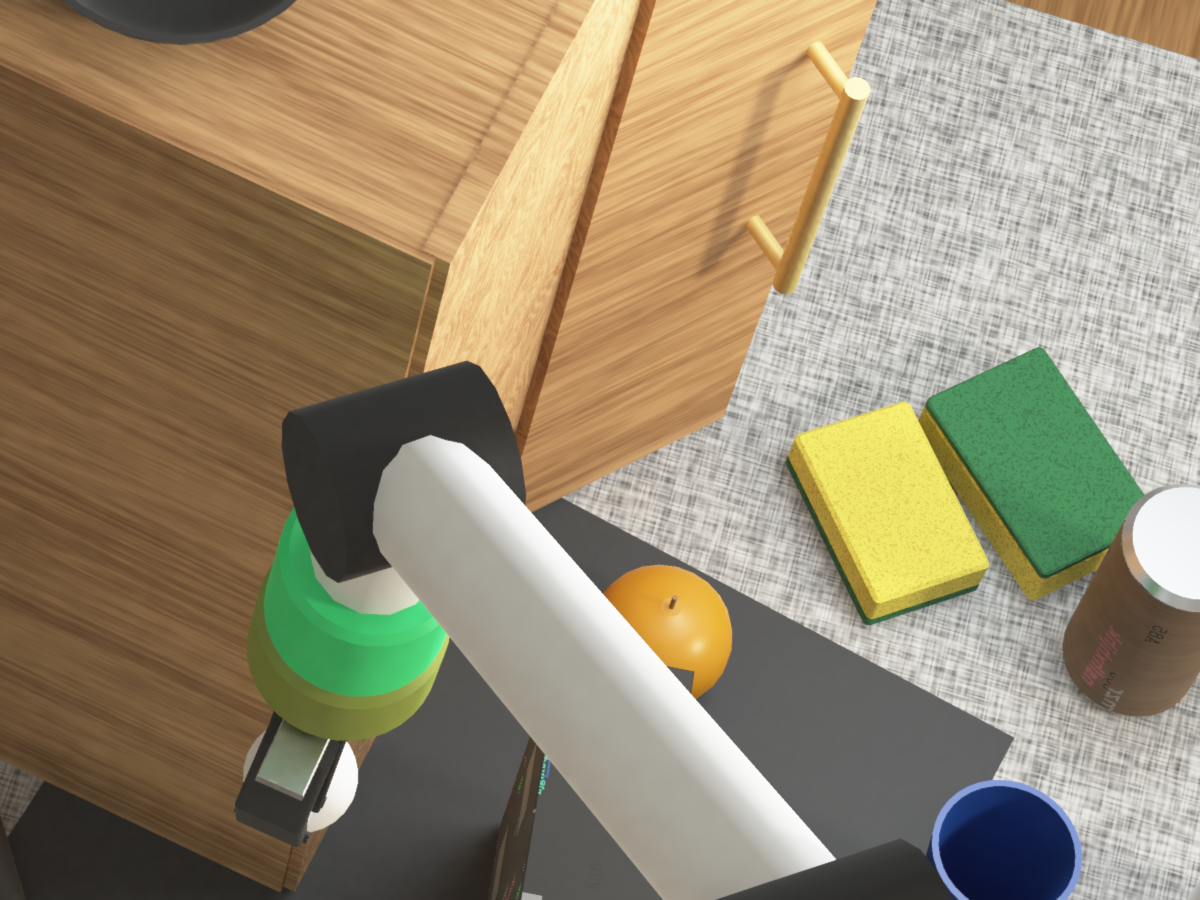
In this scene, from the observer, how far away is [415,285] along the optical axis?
1648 mm

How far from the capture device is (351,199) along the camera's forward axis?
64.59 inches

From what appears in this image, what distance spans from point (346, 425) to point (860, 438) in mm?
815

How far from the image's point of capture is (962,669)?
2.230 m

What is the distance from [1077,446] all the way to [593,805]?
969 millimetres

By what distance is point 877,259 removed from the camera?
2333 mm

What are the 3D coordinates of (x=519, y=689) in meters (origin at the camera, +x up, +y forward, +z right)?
(-0.070, 1.366, -0.024)

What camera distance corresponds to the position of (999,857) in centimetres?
213.1

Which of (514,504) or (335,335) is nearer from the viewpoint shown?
(514,504)

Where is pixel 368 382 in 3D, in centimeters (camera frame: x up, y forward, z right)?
(2.5, 171.7, -8.5)

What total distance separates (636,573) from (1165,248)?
0.369 m

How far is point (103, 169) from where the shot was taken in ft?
5.488

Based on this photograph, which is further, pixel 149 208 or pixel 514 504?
pixel 149 208

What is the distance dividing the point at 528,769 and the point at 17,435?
30.0cm

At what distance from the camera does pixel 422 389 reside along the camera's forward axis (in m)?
1.475

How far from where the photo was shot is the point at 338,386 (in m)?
1.728
